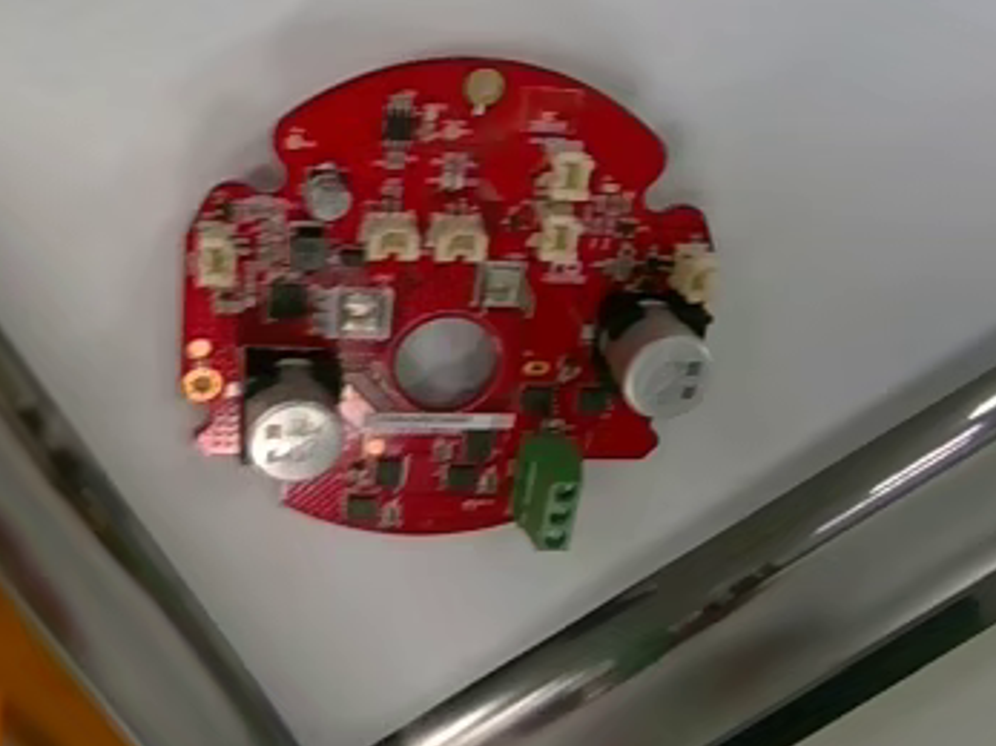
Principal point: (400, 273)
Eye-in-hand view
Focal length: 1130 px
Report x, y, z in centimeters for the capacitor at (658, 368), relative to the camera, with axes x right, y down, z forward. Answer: (4.2, 1.6, 18.5)
